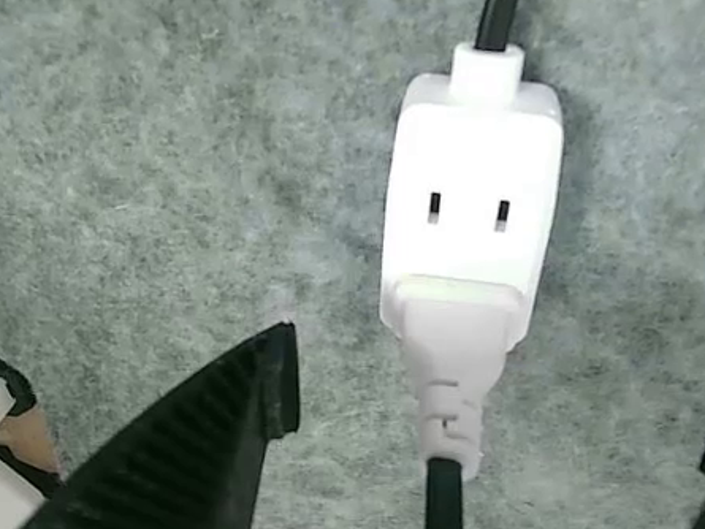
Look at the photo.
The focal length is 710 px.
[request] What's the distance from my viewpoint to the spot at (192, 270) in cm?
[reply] 17.1 cm.
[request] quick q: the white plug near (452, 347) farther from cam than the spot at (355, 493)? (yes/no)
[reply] No.
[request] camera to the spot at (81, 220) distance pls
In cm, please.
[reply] 16.9 cm.
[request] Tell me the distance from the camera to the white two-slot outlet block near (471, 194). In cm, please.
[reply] 12.4 cm.
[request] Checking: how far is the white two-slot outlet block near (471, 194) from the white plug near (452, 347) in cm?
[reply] 3.1 cm.
